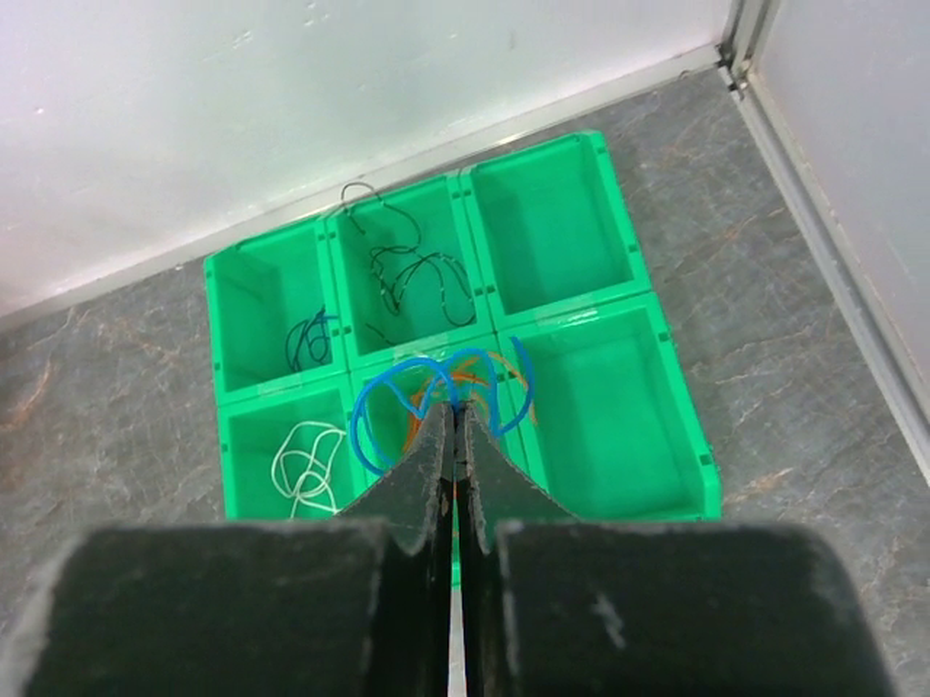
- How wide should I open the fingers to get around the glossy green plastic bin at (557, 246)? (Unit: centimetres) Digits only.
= 11.7
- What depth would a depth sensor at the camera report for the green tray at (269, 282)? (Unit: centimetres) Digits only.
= 57.7
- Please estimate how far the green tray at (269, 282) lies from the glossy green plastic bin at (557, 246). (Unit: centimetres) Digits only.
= 29.0
